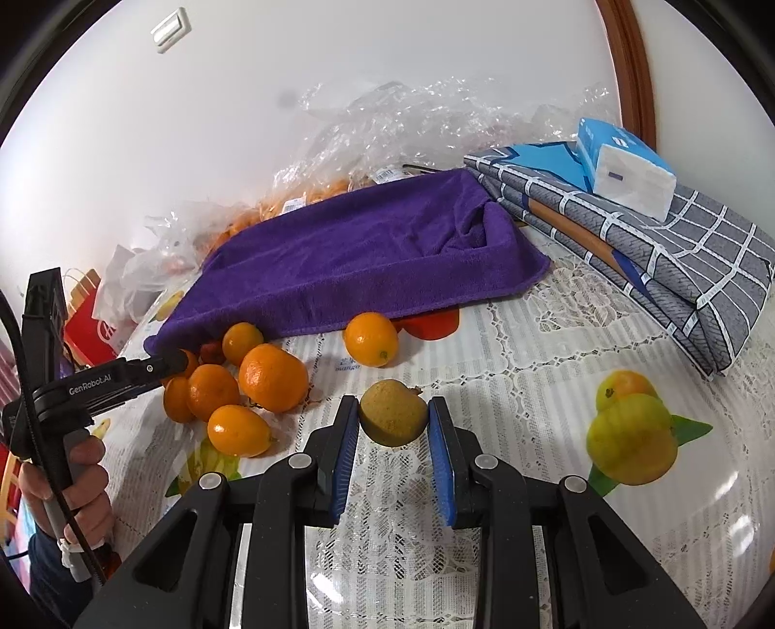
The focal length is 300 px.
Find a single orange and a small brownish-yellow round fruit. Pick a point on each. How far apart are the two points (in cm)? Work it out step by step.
Single orange: at (371, 339), depth ≈ 16.9 cm
Small brownish-yellow round fruit: at (393, 412), depth ≈ 10.5 cm
Difference across the image ≈ 2.7 cm
Depth difference = 16.9 - 10.5 = 6.4 cm
Straight-line distance = sqrt(difference across the image^2 + depth difference^2) = sqrt(2.7^2 + 6.4^2) = 6.9 cm
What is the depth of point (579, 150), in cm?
27.4
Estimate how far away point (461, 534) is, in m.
0.099
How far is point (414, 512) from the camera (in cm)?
11.2
